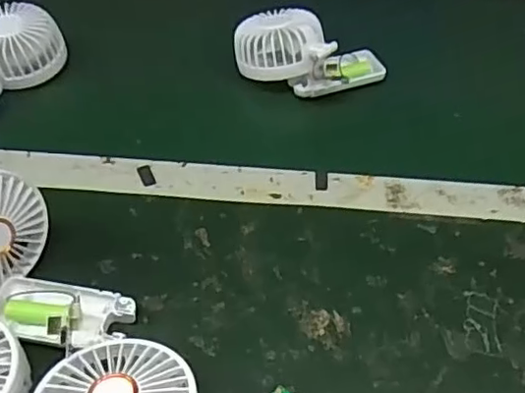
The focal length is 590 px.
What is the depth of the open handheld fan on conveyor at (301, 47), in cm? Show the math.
Endpoints: (236, 26), (383, 80)
Actual span ≈ 15.5 cm
Apparent span = √((383 - 236)² + (80 - 26)²) = 157 px
Distance = focal length × actual span / apparent span = 590 × 15.5 / 157 = 58.2 cm
